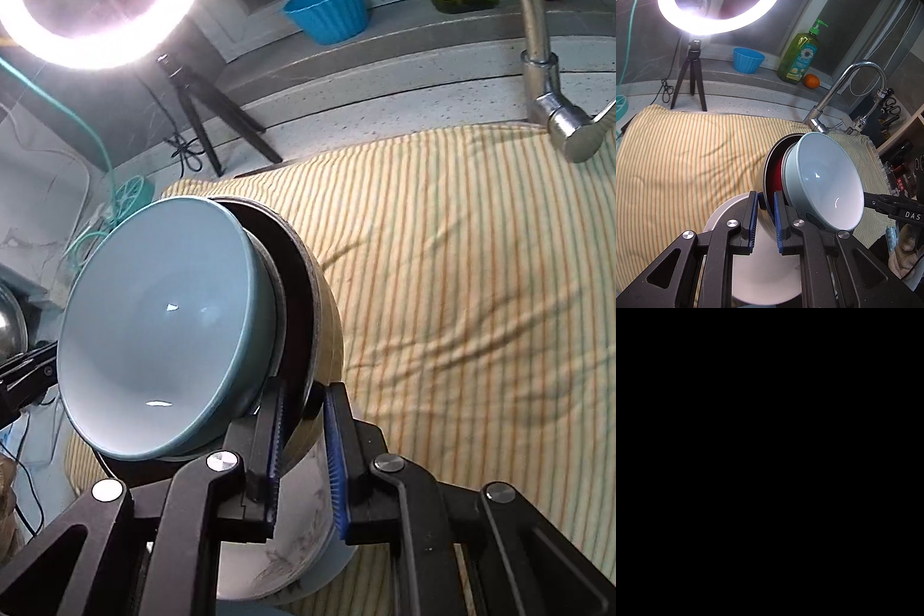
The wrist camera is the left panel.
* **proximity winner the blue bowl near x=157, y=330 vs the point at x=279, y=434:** the point at x=279, y=434
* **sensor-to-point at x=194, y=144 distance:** 47.3 cm
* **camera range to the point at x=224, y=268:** 14.0 cm
